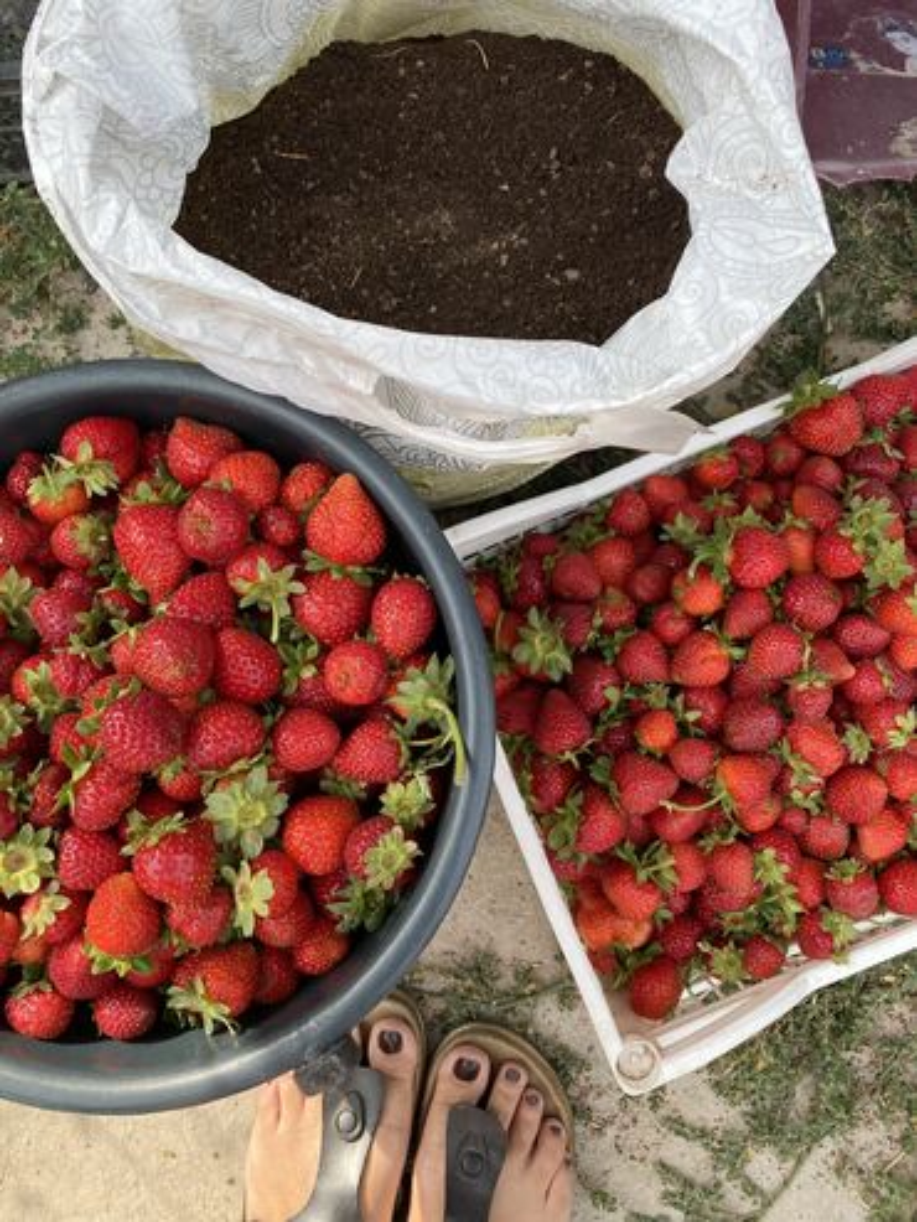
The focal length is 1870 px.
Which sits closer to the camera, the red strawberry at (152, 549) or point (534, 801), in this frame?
The red strawberry at (152, 549) is closer.
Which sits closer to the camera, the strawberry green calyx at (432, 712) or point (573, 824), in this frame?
The strawberry green calyx at (432, 712) is closer.
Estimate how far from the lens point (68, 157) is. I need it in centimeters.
It's about 74.3cm away.
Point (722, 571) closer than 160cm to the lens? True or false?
true
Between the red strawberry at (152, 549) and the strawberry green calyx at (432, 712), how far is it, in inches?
Close to 5.2in.
